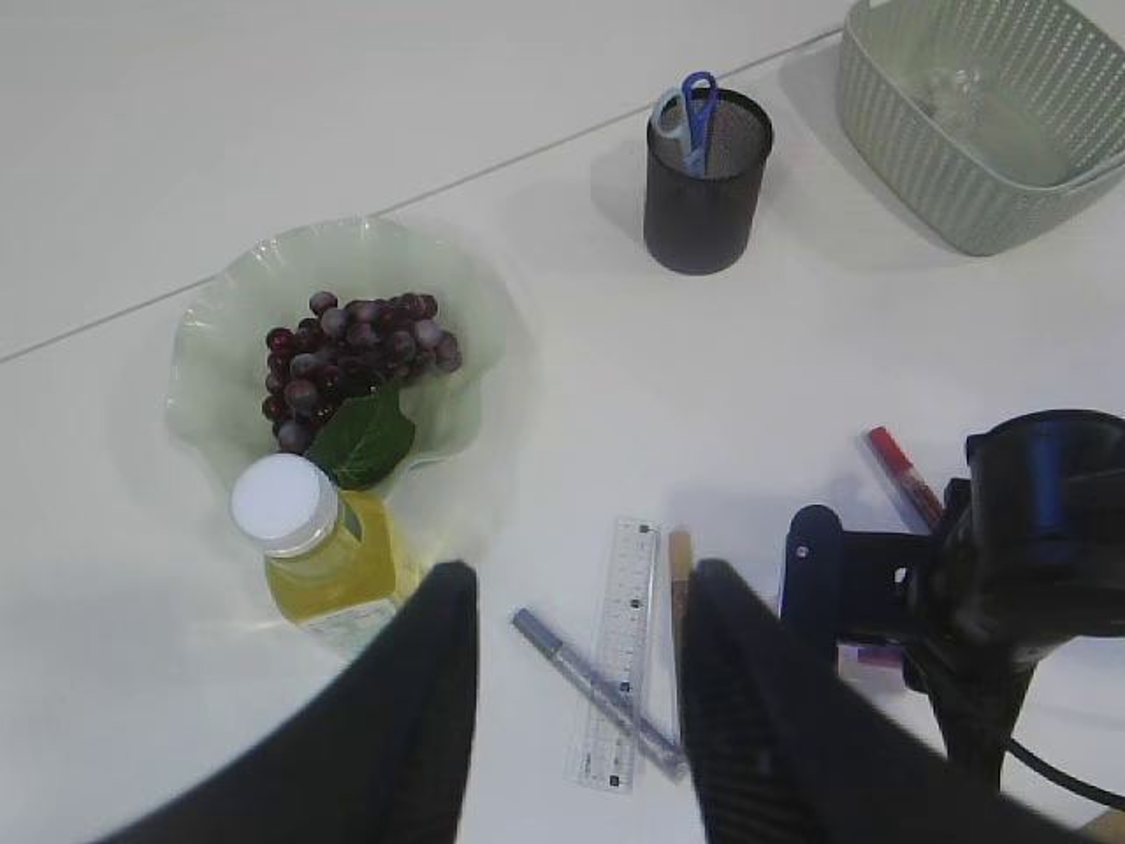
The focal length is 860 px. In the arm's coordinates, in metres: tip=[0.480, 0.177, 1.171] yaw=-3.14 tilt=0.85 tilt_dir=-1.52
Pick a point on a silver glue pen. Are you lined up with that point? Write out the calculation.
Silver glue pen: pixel (596, 691)
Where the gripper would land if it went straight down: (605, 789)
Gap right in the picture: about -0.005 m
Gap up in the picture: about 0.051 m
Picture right, in the arm's axes = (cos(yaw), sin(yaw)) = (cos(-3.14), sin(-3.14)) = (-1.000, -0.002)
Picture up, in the arm's axes = (-sin(yaw), cos(yaw)) = (0.002, -1.000)
Move = gap right * picture right + gap up * picture up = -0.005 * (-1.000, -0.002) + 0.051 * (0.002, -1.000) = (0.005, -0.051) m
Goal = tip + move = (0.480, 0.177) + (0.005, -0.051) = (0.485, 0.126) m
Length of the move = sqrt(0.005^2 + (-0.051)^2) = 0.051 m
Lined up (within 0.02 m)? 0.051 >= 0.02, so no
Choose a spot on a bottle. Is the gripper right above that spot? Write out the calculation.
Bottle: pixel (319, 554)
Where the gripper would land if it went straight down: (605, 789)
Gap right in the picture: about -0.122 m
Gap up in the picture: about 0.082 m
Picture right, in the arm's axes = (cos(yaw), sin(yaw)) = (cos(-3.14), sin(-3.14)) = (-1.000, -0.002)
Picture up, in the arm's axes = (-sin(yaw), cos(yaw)) = (0.002, -1.000)
Move = gap right * picture right + gap up * picture up = -0.122 * (-1.000, -0.002) + 0.082 * (0.002, -1.000) = (0.122, -0.082) m
Goal = tip + move = (0.480, 0.177) + (0.122, -0.082) = (0.602, 0.095) m
Length of the move = sqrt(0.122^2 + (-0.082)^2) = 0.147 m
Lined up (within 0.02 m)? 0.147 >= 0.02, so no
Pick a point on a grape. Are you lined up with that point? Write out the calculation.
Grape: pixel (354, 352)
Where the gripper would land if it went straight down: (605, 789)
Gap right in the picture: about -0.155 m
Gap up in the picture: about 0.242 m
Picture right, in the arm's axes = (cos(yaw), sin(yaw)) = (cos(-3.14), sin(-3.14)) = (-1.000, -0.002)
Picture up, in the arm's axes = (-sin(yaw), cos(yaw)) = (0.002, -1.000)
Move = gap right * picture right + gap up * picture up = -0.155 * (-1.000, -0.002) + 0.242 * (0.002, -1.000) = (0.155, -0.242) m
Goal = tip + move = (0.480, 0.177) + (0.155, -0.242) = (0.635, -0.065) m
Length of the move = sqrt(0.155^2 + (-0.242)^2) = 0.287 m
Lined up (within 0.02 m)? 0.287 >= 0.02, so no
